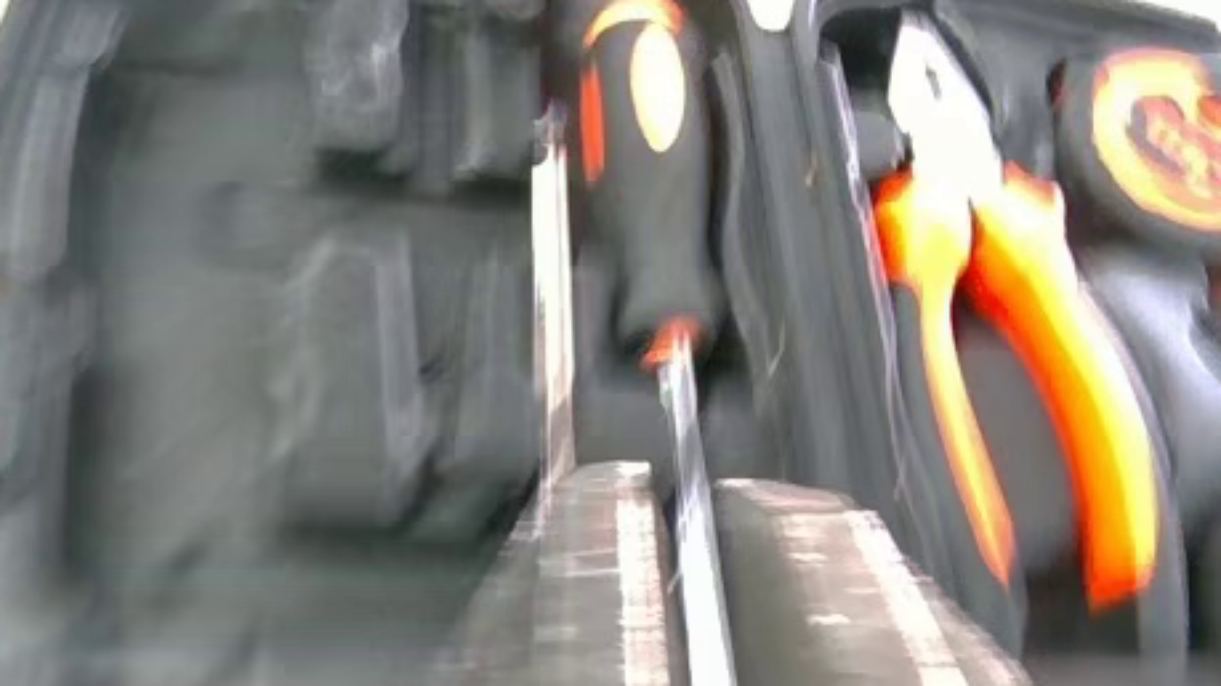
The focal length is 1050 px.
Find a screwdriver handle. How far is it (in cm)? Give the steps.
Location: (639, 94)
Edges: (584, 173), (709, 163)
Apparent size = √((709 − 584)² + (173 − 163)²) = 125 px
True size ≈ 2.5 cm
Depth = focal length × true size ÷ apparent size = 1050 × 2.5 ÷ 125 = 21.0 cm
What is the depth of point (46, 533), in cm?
14.7
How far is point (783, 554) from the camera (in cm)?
7.9
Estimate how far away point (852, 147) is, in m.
0.211
